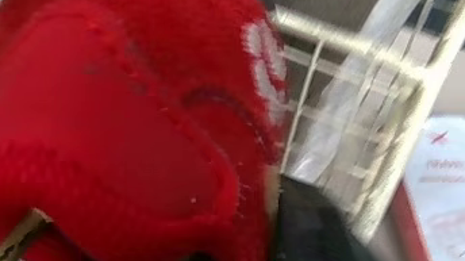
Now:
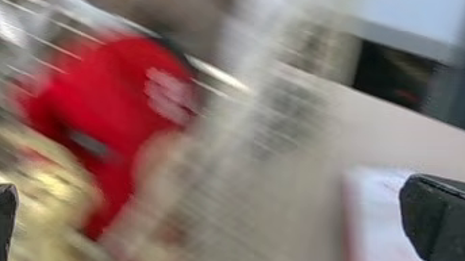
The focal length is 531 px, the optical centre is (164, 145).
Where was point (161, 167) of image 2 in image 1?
hidden
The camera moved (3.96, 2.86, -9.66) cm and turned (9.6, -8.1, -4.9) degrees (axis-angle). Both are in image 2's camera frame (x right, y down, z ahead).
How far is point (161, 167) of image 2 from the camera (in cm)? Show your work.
Same point in image 1: hidden, so can't triangulate
Depth ~ 18.3 cm
